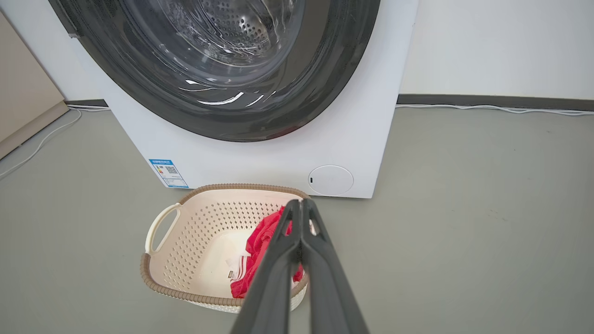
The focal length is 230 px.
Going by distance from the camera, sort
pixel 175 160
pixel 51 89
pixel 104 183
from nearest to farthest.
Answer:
pixel 175 160
pixel 104 183
pixel 51 89

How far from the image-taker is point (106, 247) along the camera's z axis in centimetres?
58.7

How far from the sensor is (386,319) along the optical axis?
420 mm

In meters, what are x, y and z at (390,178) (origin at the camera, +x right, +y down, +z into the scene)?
(0.274, 0.032, 0.661)

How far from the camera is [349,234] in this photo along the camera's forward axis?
0.551 m

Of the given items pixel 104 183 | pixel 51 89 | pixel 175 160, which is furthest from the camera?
pixel 51 89

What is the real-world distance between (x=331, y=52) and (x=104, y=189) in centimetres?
85.1

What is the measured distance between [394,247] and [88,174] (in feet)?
3.440

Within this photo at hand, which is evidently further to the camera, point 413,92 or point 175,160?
point 413,92

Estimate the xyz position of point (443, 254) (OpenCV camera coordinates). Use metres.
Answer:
(0.328, 0.194, 0.495)

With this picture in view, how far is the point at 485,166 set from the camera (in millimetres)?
660

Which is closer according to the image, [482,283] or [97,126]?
[482,283]

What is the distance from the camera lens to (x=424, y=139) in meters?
0.763

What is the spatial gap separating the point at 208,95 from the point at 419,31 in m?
0.703

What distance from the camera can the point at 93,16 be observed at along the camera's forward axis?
0.345m

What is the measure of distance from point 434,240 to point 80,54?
32.85 inches

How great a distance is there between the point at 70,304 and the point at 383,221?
0.762 m

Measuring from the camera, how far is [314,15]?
0.302m

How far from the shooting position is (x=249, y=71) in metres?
0.407

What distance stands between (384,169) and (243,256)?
0.467m

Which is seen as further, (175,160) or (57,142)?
(57,142)

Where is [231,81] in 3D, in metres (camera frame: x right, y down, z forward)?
(-0.121, -0.160, 0.420)

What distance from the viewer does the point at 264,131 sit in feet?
1.465
